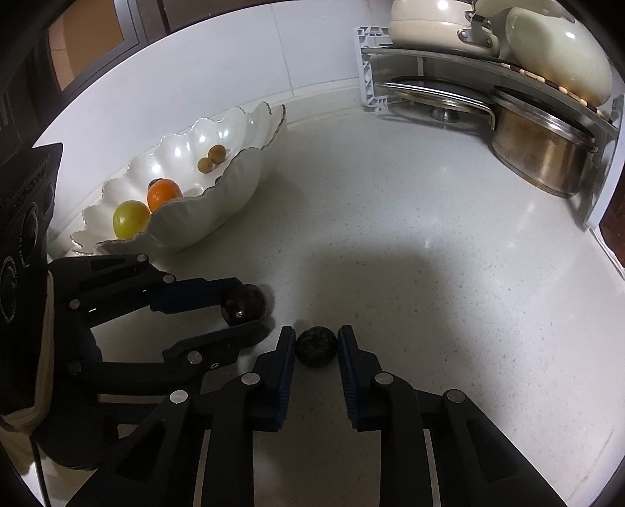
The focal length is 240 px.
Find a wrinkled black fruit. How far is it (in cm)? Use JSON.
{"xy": [317, 344], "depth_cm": 11.6}
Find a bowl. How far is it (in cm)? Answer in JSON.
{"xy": [211, 197], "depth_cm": 14.8}
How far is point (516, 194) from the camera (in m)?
0.180
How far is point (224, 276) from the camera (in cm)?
17.3
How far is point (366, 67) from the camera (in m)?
0.285
